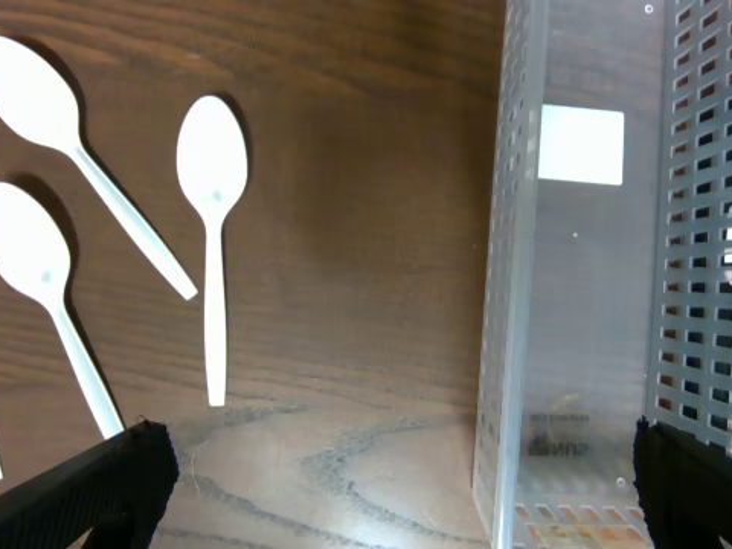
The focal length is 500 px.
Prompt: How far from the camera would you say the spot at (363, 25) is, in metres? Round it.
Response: 0.29 metres, roughly.

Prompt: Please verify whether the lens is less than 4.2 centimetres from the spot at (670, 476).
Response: No.

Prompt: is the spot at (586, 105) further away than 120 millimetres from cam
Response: Yes.

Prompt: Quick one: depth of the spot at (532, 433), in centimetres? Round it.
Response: I'd estimate 29 centimetres.

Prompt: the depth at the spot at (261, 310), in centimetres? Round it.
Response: Estimated at 29 centimetres.

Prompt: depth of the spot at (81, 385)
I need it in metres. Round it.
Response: Its depth is about 0.28 metres.

